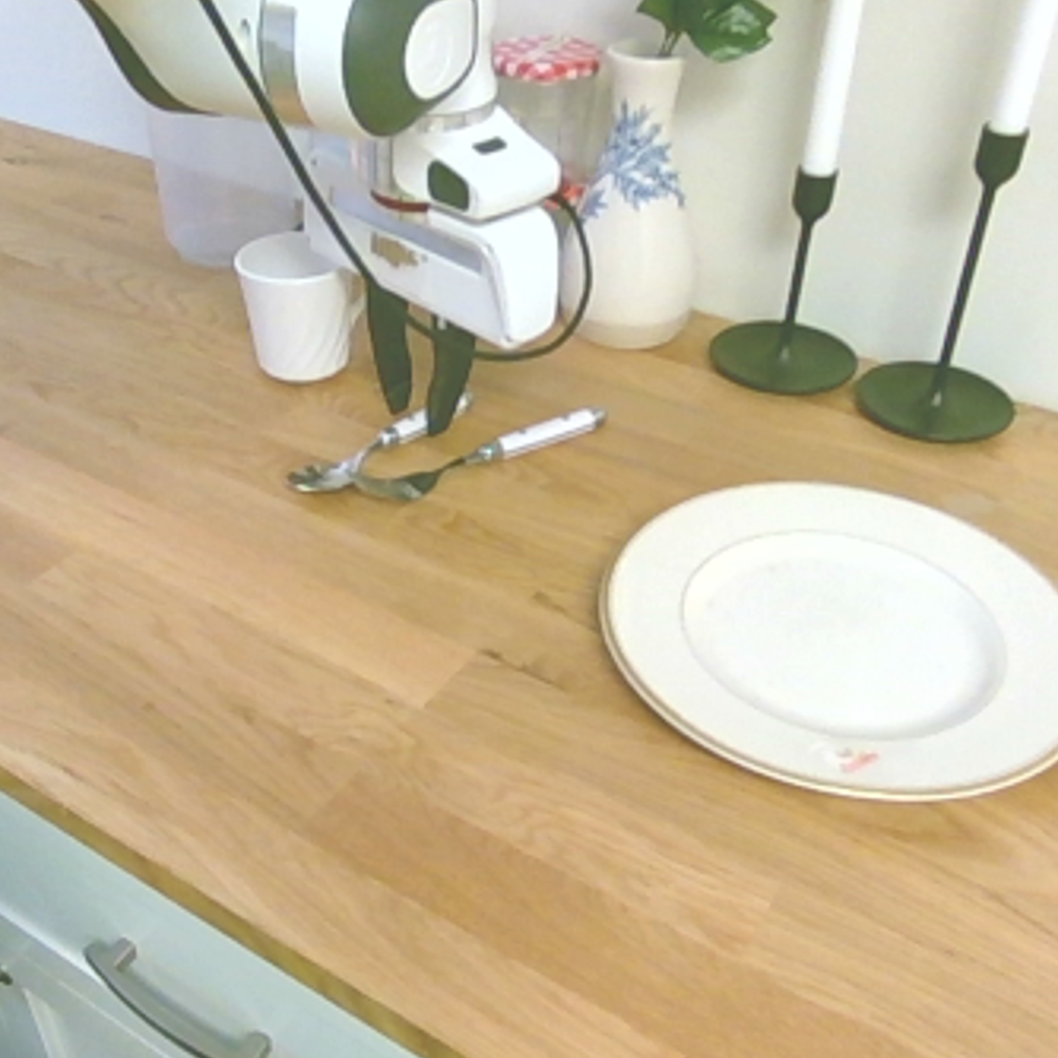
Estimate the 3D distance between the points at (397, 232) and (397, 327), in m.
0.080
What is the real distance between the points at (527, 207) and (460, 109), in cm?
6.4
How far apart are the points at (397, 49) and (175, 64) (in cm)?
11.8
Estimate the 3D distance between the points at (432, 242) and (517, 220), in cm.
6.6
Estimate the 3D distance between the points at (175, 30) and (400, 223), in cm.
18.8
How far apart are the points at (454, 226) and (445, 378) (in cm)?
11.8
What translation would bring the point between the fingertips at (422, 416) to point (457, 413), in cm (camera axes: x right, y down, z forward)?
2.4, 0.1, -2.4
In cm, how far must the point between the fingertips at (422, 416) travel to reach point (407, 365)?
3.6
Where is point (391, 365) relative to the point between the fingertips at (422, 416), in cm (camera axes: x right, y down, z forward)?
-2.1, -3.2, -1.4
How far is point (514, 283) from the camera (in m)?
0.696
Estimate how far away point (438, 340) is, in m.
0.780
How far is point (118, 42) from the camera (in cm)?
61.7
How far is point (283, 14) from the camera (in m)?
0.574
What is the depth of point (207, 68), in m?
0.607
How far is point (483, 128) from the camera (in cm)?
69.5
